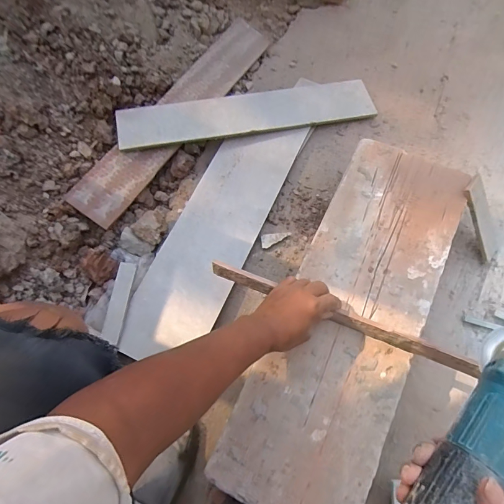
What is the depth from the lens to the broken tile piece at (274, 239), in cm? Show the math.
Edges: (260, 238), (291, 235)
True span parallel to the image plane ≈ 5.9 cm
Span in the image = √((291 − 260)² + (238 − 235)²) = 31 px
Focal length ≈ 350 px
Distance from the camera = focal length × true span ÷ span in the image = 350 × 5.9 ÷ 31 = 66.6 cm
